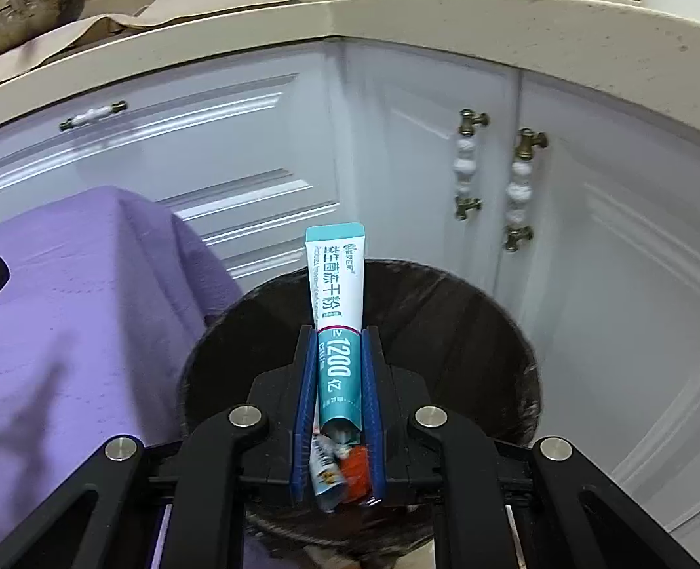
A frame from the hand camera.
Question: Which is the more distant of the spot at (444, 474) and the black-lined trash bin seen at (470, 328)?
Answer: the black-lined trash bin seen at (470, 328)

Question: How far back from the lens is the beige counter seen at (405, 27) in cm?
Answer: 37.7 cm, roughly.

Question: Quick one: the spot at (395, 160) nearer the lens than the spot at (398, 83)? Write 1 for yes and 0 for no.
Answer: 0

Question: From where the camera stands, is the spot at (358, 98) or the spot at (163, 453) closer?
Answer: It looks like the spot at (163, 453) is nearer.

